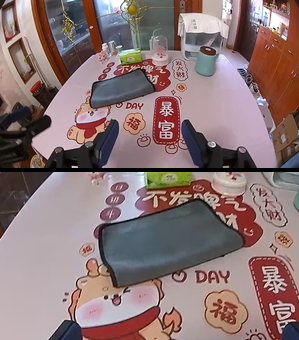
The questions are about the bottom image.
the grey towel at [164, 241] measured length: 29.1 cm.
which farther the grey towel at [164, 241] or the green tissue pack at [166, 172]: The green tissue pack.
